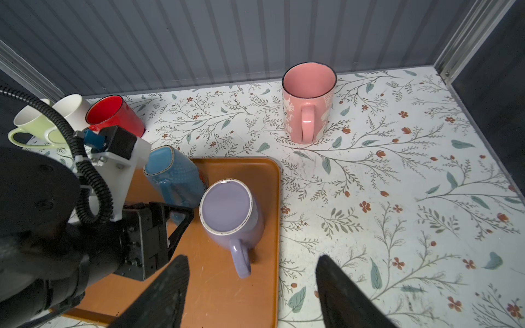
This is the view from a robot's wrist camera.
Were the wrist camera rolled upside down about its lens axis, would the red mug located at (121, 116) show up to the left or right of the pink mug located at (310, 79)?
Answer:
right
In the camera's image, would moving the pink mug located at (310, 79) straight to the left head it toward the red mug located at (121, 116)?
Answer:
yes
If you ran np.fliplr on the photo, which side would the blue mug located at (175, 176) appear on, left or right?
Answer:
right
If a printer prints this photo starting from its top edge, which of the pink mug located at (310, 79) or the blue mug located at (175, 176) gets printed first?
Answer:
the pink mug
Which side of the image centre is crowded by the blue mug located at (175, 176), left or right?
Answer:
left
Scanning this photo from bottom to top, which do you reach first, the blue mug located at (175, 176) or the pink mug located at (310, 79)?
Answer:
the blue mug
